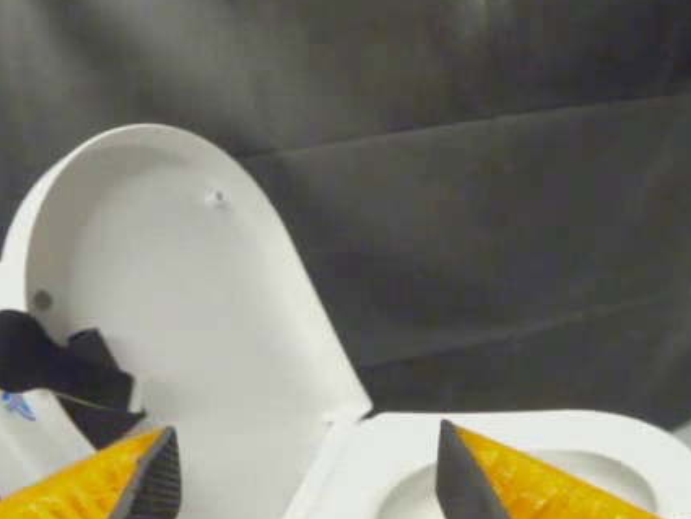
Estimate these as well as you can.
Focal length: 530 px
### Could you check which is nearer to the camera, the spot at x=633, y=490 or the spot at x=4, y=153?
the spot at x=633, y=490

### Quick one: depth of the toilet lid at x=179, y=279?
approx. 43.5 centimetres

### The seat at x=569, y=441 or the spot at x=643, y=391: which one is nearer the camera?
the seat at x=569, y=441

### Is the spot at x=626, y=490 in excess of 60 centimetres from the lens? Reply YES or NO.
NO

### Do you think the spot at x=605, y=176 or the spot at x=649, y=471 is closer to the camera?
the spot at x=649, y=471

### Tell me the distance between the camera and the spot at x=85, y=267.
approx. 33.0 centimetres

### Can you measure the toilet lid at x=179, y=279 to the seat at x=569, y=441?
approx. 40.8 centimetres

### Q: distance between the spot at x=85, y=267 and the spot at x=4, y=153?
approx. 47.6 centimetres

